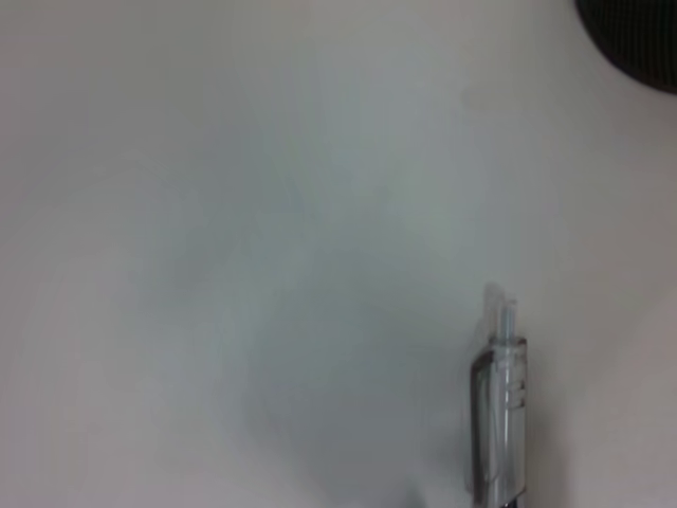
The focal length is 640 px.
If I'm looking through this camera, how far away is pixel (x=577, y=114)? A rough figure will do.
about 19 centimetres
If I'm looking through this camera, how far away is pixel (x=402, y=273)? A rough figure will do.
about 19 centimetres
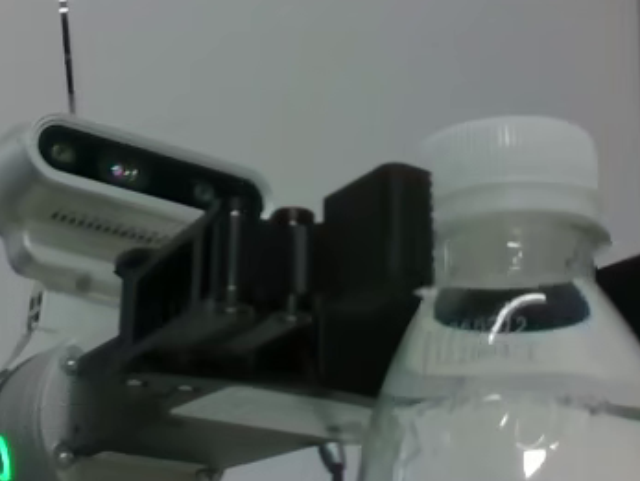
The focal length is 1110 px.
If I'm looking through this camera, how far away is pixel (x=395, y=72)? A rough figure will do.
about 77 centimetres
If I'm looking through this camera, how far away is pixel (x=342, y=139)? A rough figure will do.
about 76 centimetres
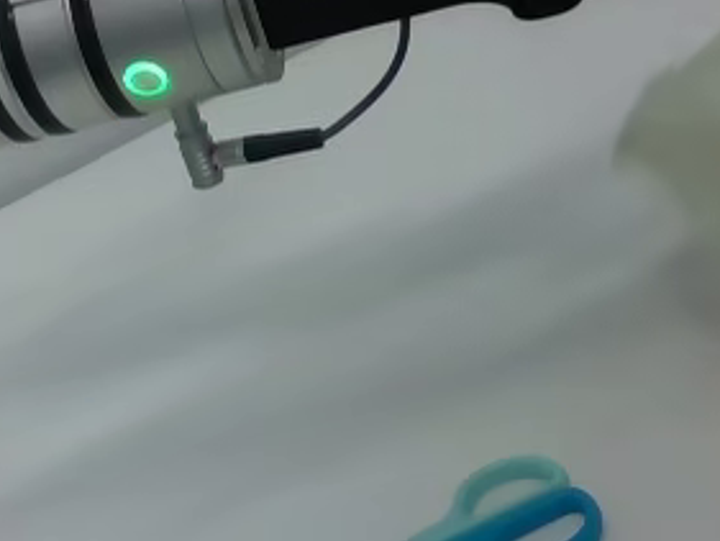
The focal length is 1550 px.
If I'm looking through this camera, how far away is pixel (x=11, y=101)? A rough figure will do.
about 46 centimetres
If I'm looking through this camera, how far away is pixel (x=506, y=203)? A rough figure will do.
about 64 centimetres
